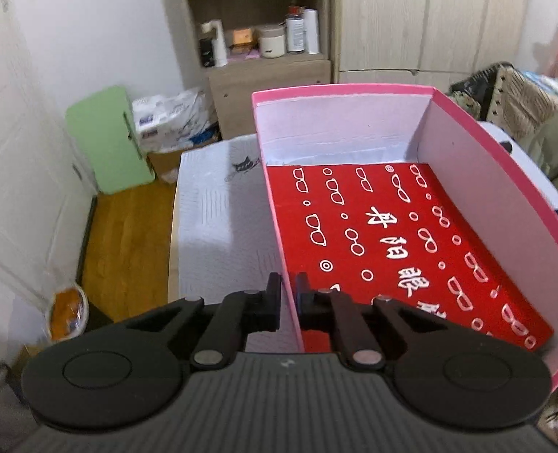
estimated 3D distance, the spot at pixel column 413, row 269 to the spot at pixel column 237, row 235: 0.159 metres
camera-to-spot at pixel column 179, row 377 distance: 0.053 metres
distance between the spot at pixel column 179, row 377 and the spot at pixel column 336, row 154: 0.265 metres
the spot at pixel column 91, row 140 distance from the spot at pixel column 309, row 249: 1.405 metres
estimated depth of the spot at pixel column 413, row 269: 0.197 metres
